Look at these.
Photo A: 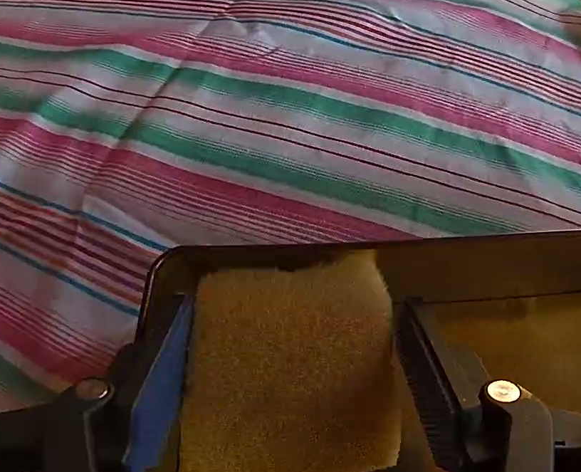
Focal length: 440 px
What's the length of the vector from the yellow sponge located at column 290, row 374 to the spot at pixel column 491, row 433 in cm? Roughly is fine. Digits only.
5

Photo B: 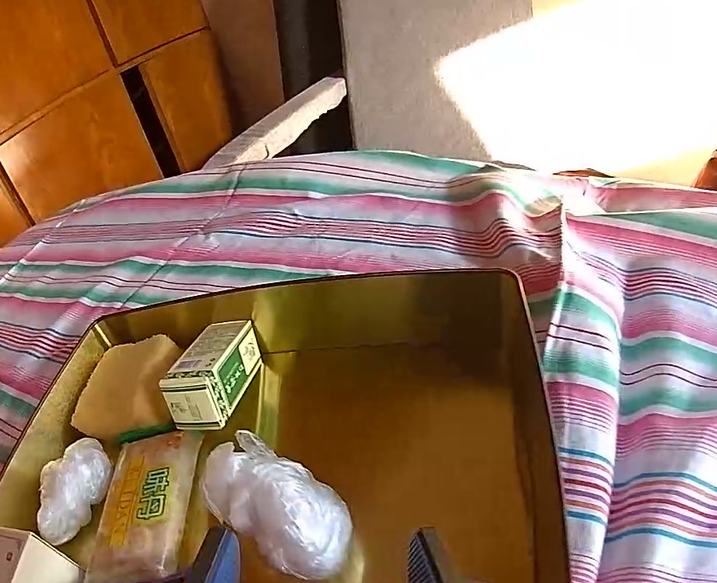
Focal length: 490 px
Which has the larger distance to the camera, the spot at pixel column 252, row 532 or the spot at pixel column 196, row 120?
spot at pixel column 196, row 120

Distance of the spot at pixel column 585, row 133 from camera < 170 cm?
yep

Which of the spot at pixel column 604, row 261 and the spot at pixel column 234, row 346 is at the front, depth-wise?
spot at pixel column 234, row 346

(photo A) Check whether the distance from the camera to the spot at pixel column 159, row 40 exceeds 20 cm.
yep

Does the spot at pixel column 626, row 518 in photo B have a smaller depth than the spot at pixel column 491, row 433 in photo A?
nope

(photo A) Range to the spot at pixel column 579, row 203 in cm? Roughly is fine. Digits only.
18

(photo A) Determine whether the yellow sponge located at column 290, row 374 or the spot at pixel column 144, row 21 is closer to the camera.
yellow sponge located at column 290, row 374

